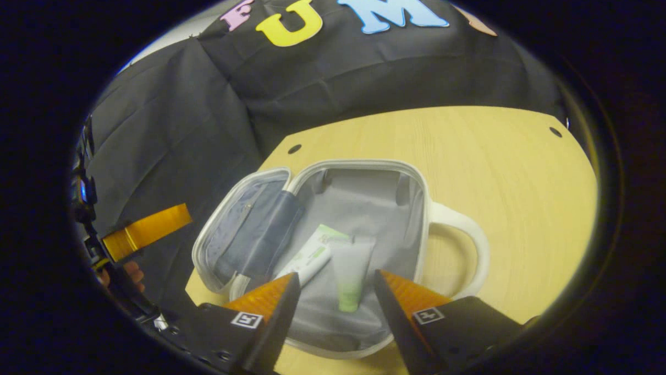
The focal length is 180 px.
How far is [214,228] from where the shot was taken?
337 mm

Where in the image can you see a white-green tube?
(312, 255)

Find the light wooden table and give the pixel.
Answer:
(504, 168)

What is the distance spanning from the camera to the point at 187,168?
1.859 ft

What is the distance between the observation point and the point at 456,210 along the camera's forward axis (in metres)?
0.211

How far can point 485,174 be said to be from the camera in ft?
0.730

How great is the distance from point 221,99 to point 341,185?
818mm

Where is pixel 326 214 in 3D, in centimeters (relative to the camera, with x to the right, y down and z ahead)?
(-1.1, 5.6, 31.5)

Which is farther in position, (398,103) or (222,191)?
(222,191)

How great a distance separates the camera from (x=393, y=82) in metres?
0.510

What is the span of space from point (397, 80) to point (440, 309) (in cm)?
70.5

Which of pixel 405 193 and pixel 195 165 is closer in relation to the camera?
pixel 405 193

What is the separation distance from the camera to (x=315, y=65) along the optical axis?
557mm

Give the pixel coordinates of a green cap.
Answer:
(348, 304)

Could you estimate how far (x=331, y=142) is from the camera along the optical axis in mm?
508

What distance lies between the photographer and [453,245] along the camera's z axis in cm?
18.2

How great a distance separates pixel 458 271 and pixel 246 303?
0.757 feet

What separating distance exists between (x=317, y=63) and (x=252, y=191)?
629 mm

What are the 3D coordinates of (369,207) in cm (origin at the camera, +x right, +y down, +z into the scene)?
(6.4, 4.0, 29.6)

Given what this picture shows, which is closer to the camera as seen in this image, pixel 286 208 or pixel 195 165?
pixel 286 208
